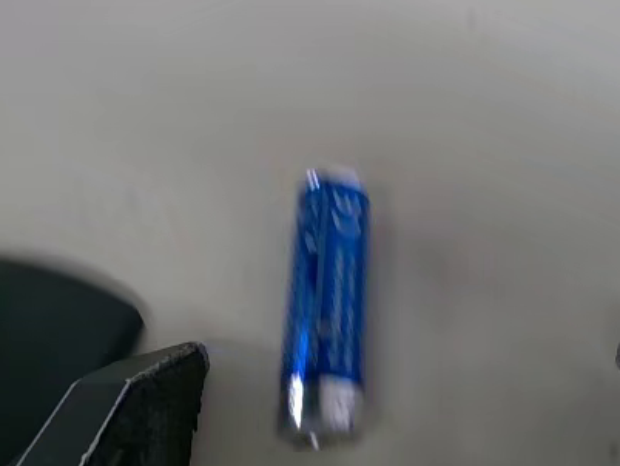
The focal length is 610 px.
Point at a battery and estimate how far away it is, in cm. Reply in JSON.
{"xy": [321, 383], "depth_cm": 9.8}
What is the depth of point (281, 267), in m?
0.115
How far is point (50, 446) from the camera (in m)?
0.062
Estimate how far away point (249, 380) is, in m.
0.105
